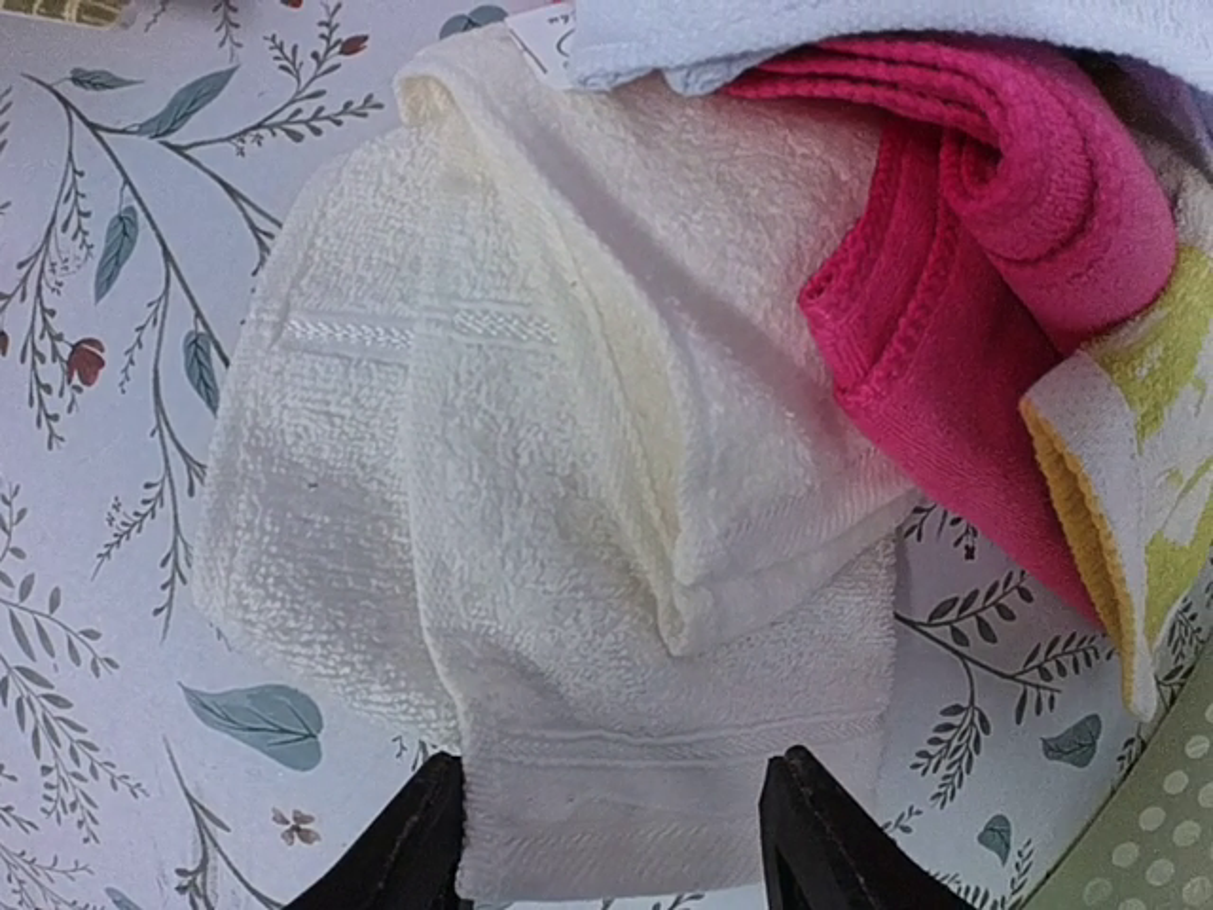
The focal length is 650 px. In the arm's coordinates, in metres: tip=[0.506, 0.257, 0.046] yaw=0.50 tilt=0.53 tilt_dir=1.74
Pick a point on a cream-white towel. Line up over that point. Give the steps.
Cream-white towel: pixel (544, 488)
Where the gripper would land: (612, 769)
Gap right in the image ≈ -0.011 m
Gap up in the image ≈ 0.047 m
Image right, in the arm's axes = (cos(yaw), sin(yaw)) = (cos(0.50), sin(0.50)) = (0.878, 0.479)
Image up, in the arm's axes = (-sin(yaw), cos(yaw)) = (-0.479, 0.878)
Move = gap right × image right + gap up × image up = -0.011 × (0.878, 0.479) + 0.047 × (-0.479, 0.878) = (-0.032, 0.036) m
Target = tip + move = (0.506, 0.257) + (-0.032, 0.036) = (0.474, 0.293) m
Length of the move = √((-0.032)² + 0.036²) = 0.048 m
Already lined up (within 0.02 m)? 0.048 ≥ 0.02, so no
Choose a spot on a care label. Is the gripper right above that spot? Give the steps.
Care label: pixel (541, 29)
Where the gripper would land: (612, 769)
Gap right in the image ≈ -0.011 m
Gap up in the image ≈ 0.130 m
Image right, in the arm's axes = (cos(yaw), sin(yaw)) = (cos(0.50), sin(0.50)) = (0.878, 0.479)
Image up, in the arm's axes = (-sin(yaw), cos(yaw)) = (-0.479, 0.878)
Move = gap right × image right + gap up × image up = -0.011 × (0.878, 0.479) + 0.130 × (-0.479, 0.878) = (-0.072, 0.109) m
Target = tip + move = (0.506, 0.257) + (-0.072, 0.109) = (0.434, 0.366) m
Length of the move = √((-0.072)² + 0.109²) = 0.131 m
Lined up (within 0.02 m)? 0.131 ≥ 0.02, so no
